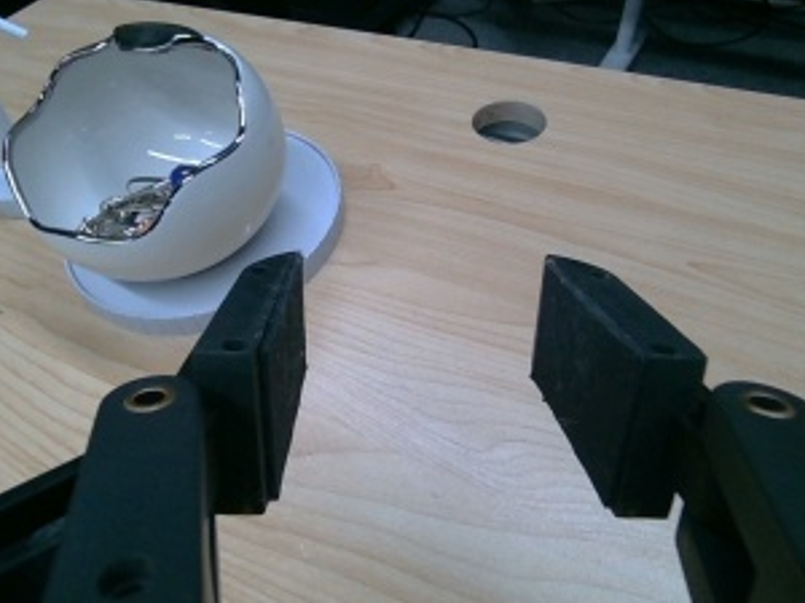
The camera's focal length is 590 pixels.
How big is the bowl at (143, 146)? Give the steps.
Real size ~ 12.5 cm
Opposite edges: (74, 260), (230, 49)
Size in pixels = sqrt((230 - 74)**2 + (260 - 49)**2) = 262 px
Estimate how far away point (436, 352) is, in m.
0.285
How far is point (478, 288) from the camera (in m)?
0.309
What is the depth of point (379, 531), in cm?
23.5
